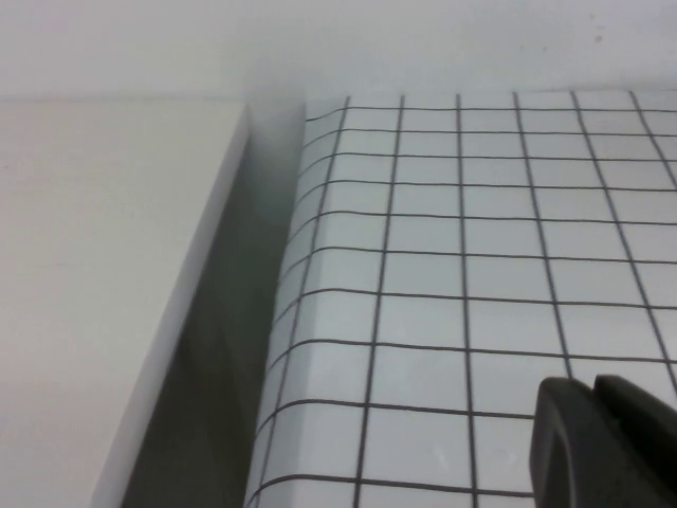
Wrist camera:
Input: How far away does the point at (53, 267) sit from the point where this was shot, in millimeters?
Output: Estimated at 426 mm.
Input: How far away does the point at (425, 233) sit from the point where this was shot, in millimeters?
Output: Estimated at 421 mm.
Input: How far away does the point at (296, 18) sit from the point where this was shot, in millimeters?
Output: Estimated at 544 mm.
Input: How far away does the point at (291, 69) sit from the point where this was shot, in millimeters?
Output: Estimated at 574 mm.
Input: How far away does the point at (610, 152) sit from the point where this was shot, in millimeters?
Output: Estimated at 484 mm.
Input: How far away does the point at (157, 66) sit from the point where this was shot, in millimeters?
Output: Estimated at 579 mm.
